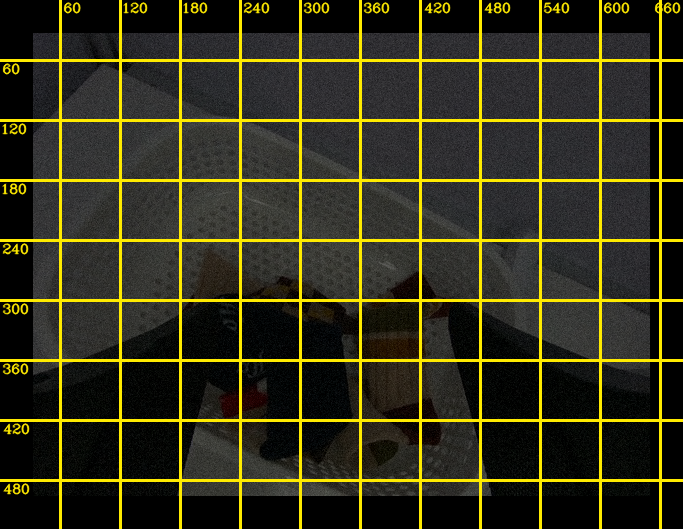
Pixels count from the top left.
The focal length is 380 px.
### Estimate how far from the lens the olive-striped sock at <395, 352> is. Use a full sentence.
The distance between the camera and the olive-striped sock at <395, 352> comes out to 12.8 in.

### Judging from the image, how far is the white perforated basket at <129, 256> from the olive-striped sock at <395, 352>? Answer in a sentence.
The white perforated basket at <129, 256> and the olive-striped sock at <395, 352> are 9.7 in apart.

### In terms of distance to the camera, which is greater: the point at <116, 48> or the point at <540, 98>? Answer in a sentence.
In this photo, of the point at <116, 48> and the point at <540, 98>, the more distant one is the point at <116, 48>.

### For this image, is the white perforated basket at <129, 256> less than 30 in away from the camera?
Yes.

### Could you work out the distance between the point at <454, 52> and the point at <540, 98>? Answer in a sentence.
Measured in 3D, the distance from the point at <454, 52> to the point at <540, 98> is 3.2 in.

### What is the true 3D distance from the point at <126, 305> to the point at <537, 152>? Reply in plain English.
Straight-line distance, the point at <126, 305> to the point at <537, 152>: 16.0 in.

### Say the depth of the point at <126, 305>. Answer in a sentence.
From the lens, the point at <126, 305> is about 13.1 in away.

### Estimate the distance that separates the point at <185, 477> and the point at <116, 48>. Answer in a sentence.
Measured point to point, the point at <185, 477> and the point at <116, 48> are 18.3 in apart.

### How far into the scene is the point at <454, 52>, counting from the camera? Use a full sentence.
The distance between the camera and the point at <454, 52> comes out to 12.1 in.

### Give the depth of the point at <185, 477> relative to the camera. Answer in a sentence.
From the look of it, the point at <185, 477> is 11.9 in from the camera.

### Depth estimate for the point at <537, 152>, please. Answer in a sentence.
The distance from the camera to the point at <537, 152> is 14.1 in.

